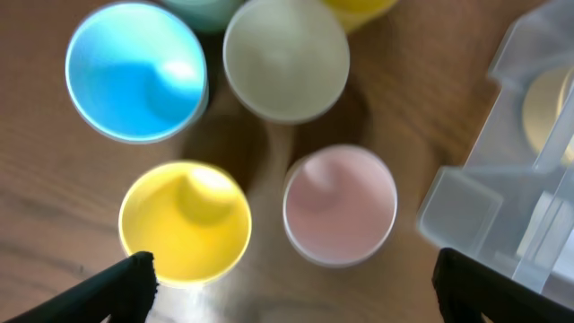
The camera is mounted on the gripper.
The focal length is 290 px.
Query: Hey, can you tell whether the pink cup seen at (339, 198) is left or right of the gripper in this picture?
Result: right
Query: Which side of the pink cup seen at (339, 198) is the blue bowl seen at (136, 70) on in the image, left or right?
Result: left
Query: To reach the blue bowl seen at (136, 70), which vertical direction in the picture must the pink cup seen at (339, 198) travel?
Result: up
